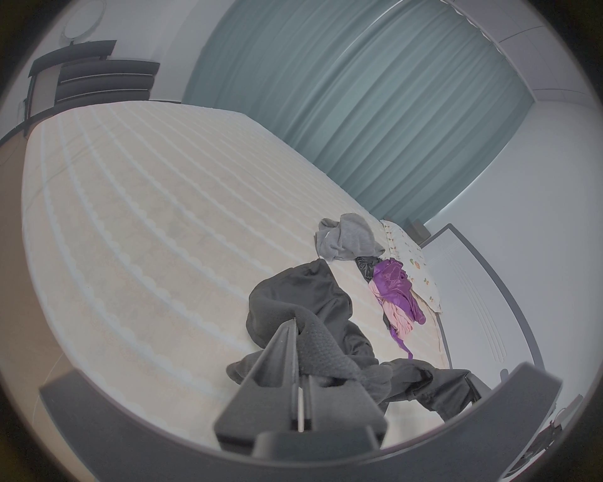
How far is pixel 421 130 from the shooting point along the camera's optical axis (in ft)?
3.470

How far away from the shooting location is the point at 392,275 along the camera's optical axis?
50.8cm

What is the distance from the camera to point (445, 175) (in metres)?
1.173

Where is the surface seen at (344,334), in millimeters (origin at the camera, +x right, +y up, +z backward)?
(92, -198, -308)

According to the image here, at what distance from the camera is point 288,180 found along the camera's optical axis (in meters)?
0.681

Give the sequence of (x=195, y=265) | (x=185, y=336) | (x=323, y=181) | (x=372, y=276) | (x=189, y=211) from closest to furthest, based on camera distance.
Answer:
(x=185, y=336) < (x=195, y=265) < (x=189, y=211) < (x=372, y=276) < (x=323, y=181)

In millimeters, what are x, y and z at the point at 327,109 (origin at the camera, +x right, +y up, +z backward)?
(235, 1186, -1218)

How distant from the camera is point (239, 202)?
40.2 cm

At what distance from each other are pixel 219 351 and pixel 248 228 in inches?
10.20

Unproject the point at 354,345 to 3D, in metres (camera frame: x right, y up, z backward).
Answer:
(0.110, -0.216, -0.291)

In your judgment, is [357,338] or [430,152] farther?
[430,152]

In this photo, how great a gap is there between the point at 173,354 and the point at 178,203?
0.924ft

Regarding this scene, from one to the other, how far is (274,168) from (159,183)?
1.596ft

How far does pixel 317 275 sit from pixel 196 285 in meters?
0.243

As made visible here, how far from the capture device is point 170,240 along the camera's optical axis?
0.236 meters

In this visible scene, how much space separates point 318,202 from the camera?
721 millimetres

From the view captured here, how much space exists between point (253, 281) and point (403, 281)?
1.652 ft

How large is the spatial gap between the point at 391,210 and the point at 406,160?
1.748 feet

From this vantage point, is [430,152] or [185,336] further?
[430,152]

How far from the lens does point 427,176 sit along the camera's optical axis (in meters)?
1.248

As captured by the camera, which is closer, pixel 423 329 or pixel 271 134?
pixel 423 329

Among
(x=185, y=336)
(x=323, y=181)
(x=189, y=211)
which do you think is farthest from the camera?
(x=323, y=181)

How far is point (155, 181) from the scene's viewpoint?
277 millimetres
